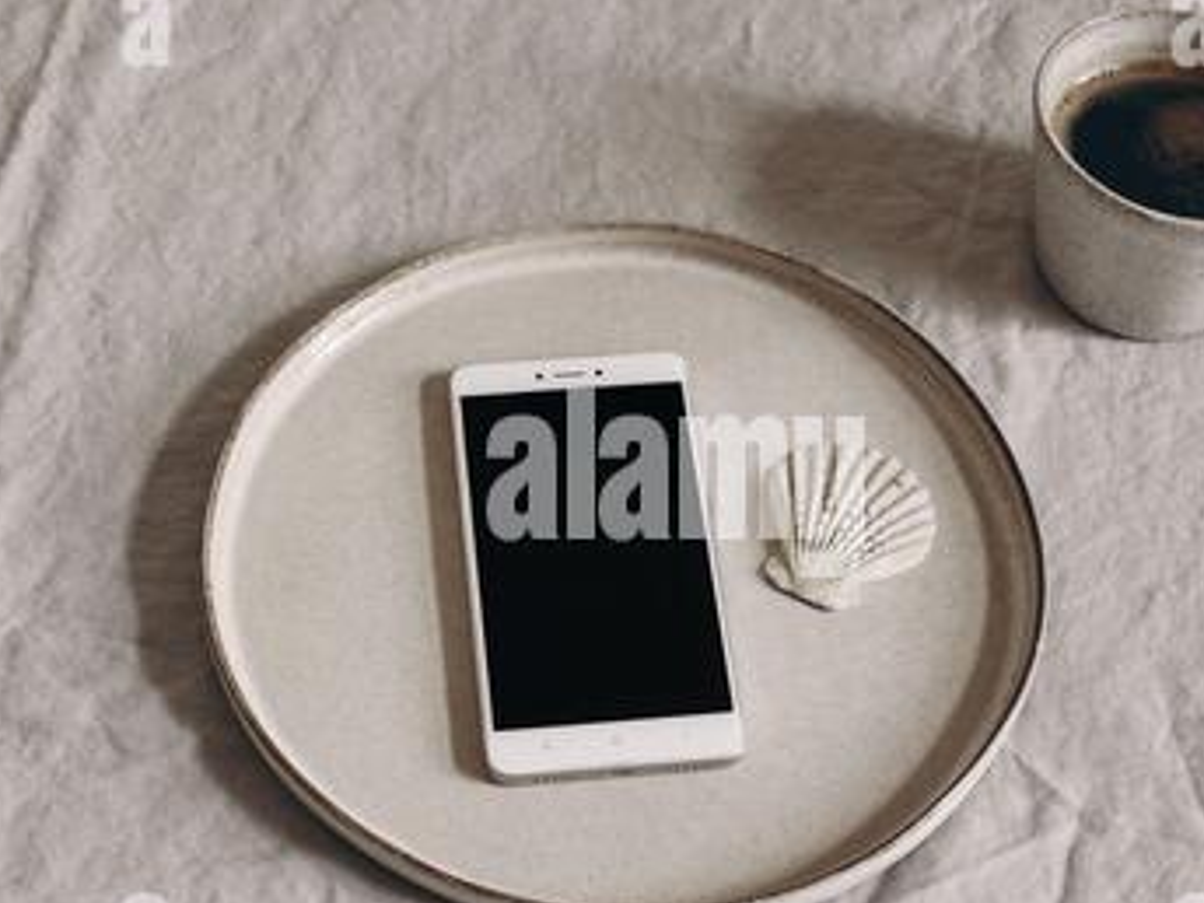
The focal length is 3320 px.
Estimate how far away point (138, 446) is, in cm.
107.4
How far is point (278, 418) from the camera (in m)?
1.06
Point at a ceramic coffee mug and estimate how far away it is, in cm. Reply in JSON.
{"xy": [1170, 246], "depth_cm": 105.6}
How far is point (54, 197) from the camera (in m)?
1.13
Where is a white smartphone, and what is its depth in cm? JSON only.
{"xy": [589, 568], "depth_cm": 102.3}
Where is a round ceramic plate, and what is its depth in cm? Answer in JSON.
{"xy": [799, 670], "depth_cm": 102.3}
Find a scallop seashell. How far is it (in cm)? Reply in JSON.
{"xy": [845, 523], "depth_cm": 104.2}
